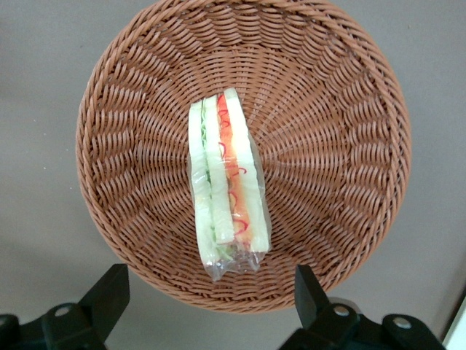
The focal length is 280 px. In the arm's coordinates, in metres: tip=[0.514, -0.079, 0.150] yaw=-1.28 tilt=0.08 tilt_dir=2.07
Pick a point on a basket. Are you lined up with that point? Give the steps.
Basket: at (317, 87)
Spot straight below the gripper: (218, 253)
Gap right in the image ≈ 0.083 m
Gap up in the image ≈ 0.116 m
Image right, in the arm's axes = (cos(yaw), sin(yaw)) = (cos(-1.28), sin(-1.28)) = (0.287, -0.958)
Image up, in the arm's axes = (-sin(yaw), cos(yaw)) = (0.958, 0.287)
Move = gap right × image right + gap up × image up = 0.083 × (0.287, -0.958) + 0.116 × (0.958, 0.287) = (0.135, -0.046) m
New position = tip + move = (0.514, -0.079) + (0.135, -0.046) = (0.649, -0.125) m
Distance to move = √(0.135² + (-0.046)²) = 0.143 m
Lined up (within 0.02 m)? 0.143 ≥ 0.02, so no
